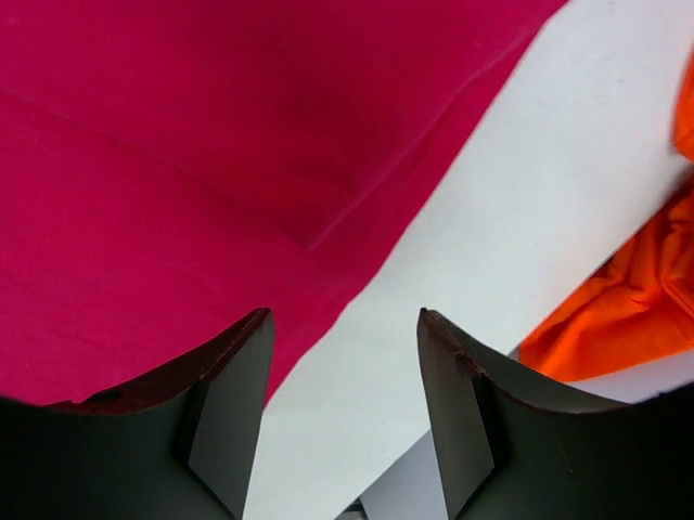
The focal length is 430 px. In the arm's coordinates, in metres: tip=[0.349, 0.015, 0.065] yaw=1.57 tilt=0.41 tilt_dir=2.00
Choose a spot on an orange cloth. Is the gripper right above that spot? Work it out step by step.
Orange cloth: at (627, 319)
Going straight down, the gripper lands at: (295, 225)
Offset right in the picture ≈ 0.252 m
Offset up in the picture ≈ -0.144 m
Picture right, in the arm's axes = (cos(yaw), sin(yaw)) = (cos(1.57), sin(1.57)) = (0.001, 1.000)
Picture up, in the arm's axes = (-sin(yaw), cos(yaw)) = (-1.000, 0.001)
Move = offset right * picture right + offset up * picture up = 0.252 * (0.001, 1.000) + (-0.144) * (-1.000, 0.001) = (0.144, 0.252) m
Target = tip + move = (0.349, 0.015) + (0.144, 0.252) = (0.493, 0.267) m
Distance to move = sqrt(0.144^2 + 0.252^2) = 0.290 m
Lined up (within 0.02 m)? 0.290 >= 0.02, so no
